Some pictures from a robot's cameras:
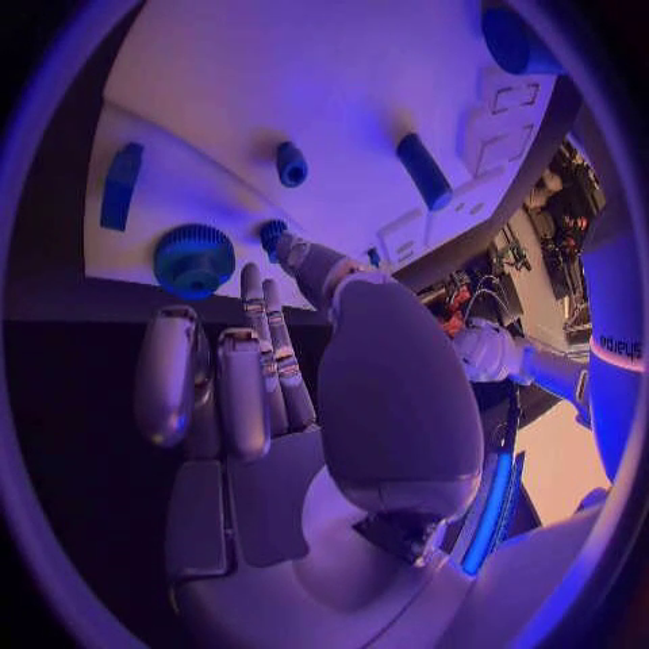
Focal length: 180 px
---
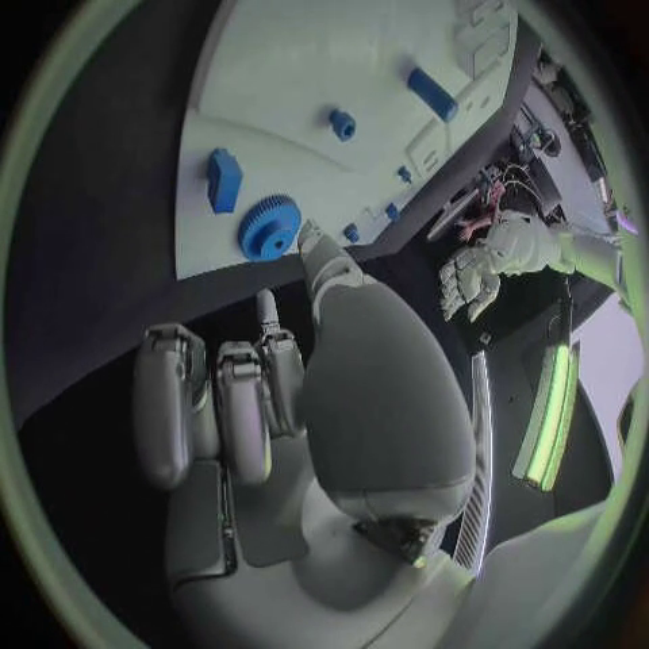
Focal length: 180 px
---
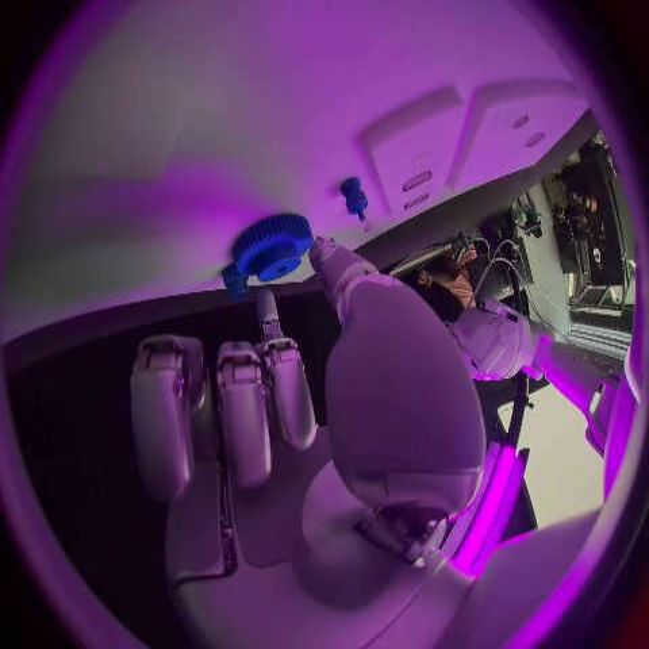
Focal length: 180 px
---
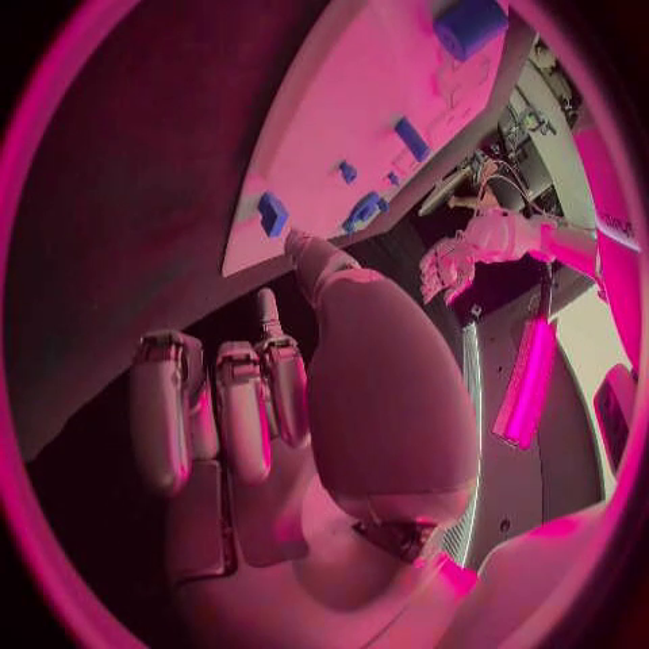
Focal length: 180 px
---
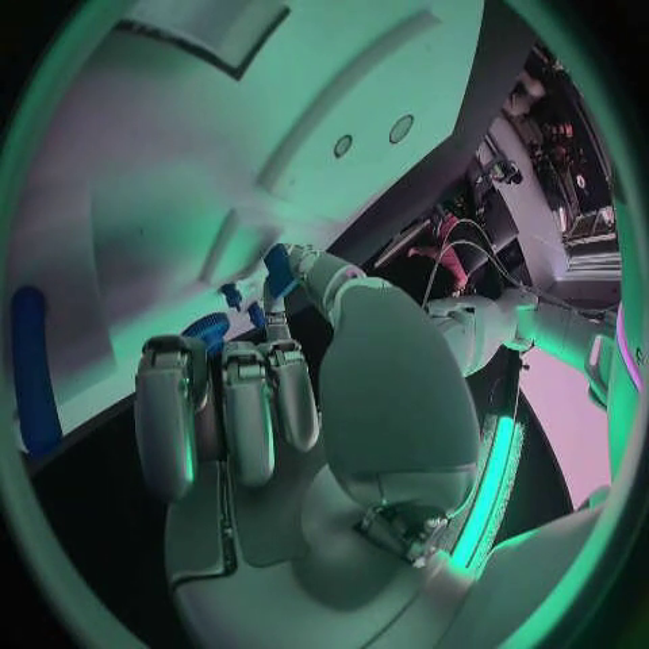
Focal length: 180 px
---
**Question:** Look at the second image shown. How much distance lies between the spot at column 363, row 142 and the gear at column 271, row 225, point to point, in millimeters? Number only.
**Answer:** 97

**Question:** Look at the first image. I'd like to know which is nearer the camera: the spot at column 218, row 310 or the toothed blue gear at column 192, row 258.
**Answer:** toothed blue gear at column 192, row 258

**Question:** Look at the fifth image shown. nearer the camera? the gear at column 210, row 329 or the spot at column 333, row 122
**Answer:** spot at column 333, row 122

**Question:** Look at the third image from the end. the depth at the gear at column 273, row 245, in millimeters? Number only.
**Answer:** 112

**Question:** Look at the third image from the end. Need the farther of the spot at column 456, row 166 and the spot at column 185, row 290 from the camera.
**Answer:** spot at column 185, row 290

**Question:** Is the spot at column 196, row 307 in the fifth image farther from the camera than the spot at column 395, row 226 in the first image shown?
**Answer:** nope

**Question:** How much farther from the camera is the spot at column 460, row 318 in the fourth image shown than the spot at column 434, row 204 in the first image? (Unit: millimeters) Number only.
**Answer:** 2035

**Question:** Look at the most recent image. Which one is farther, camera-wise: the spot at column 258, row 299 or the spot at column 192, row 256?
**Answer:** spot at column 258, row 299

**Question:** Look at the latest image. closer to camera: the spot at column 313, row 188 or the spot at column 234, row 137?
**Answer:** spot at column 234, row 137

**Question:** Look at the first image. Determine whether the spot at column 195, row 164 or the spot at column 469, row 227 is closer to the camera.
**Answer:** spot at column 195, row 164

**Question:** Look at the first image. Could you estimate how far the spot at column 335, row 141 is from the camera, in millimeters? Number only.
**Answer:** 75

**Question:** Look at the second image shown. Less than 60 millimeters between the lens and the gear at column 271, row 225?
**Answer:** nope

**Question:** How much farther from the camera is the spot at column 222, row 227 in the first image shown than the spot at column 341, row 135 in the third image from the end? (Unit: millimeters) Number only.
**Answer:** 44

